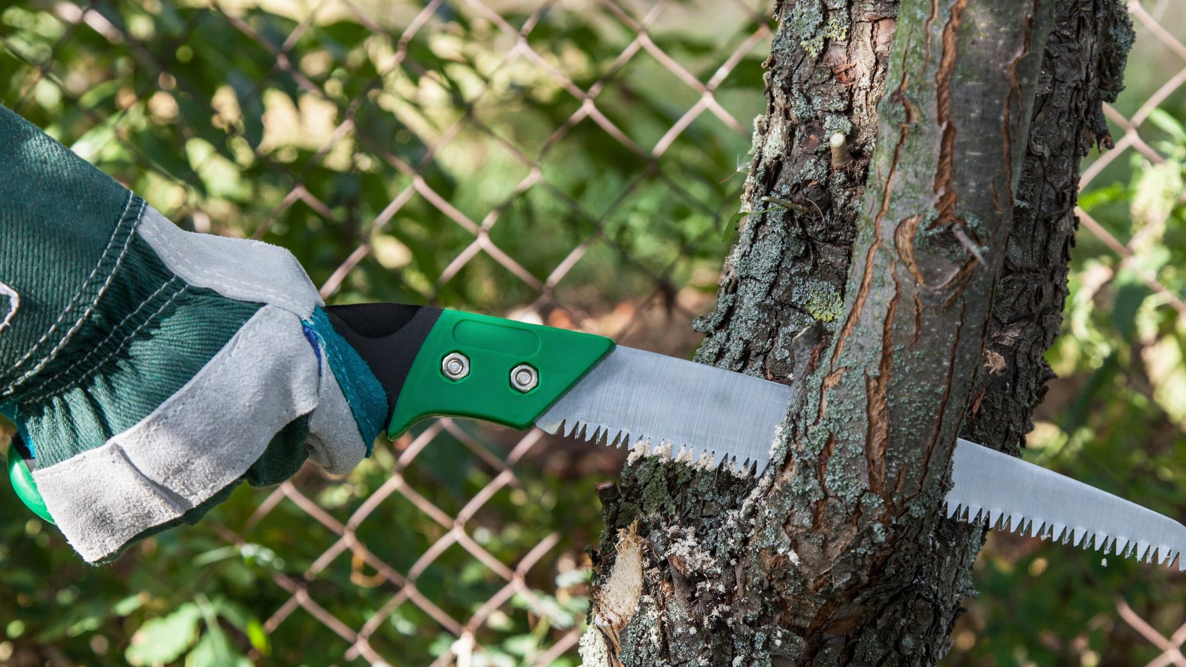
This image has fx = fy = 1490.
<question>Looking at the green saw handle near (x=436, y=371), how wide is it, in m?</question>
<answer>Best guess: 0.03 meters.</answer>
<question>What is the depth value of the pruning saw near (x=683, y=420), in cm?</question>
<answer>44 centimeters or so.</answer>
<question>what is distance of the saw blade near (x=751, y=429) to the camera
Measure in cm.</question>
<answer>I'd say 43 centimeters.</answer>
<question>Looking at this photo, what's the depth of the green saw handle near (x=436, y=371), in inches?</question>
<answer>The depth is 18 inches.</answer>
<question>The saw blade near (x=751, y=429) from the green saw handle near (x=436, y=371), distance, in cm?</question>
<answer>Approximately 10 centimeters.</answer>
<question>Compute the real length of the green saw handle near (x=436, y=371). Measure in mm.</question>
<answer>I make the green saw handle near (x=436, y=371) about 184 millimeters.</answer>
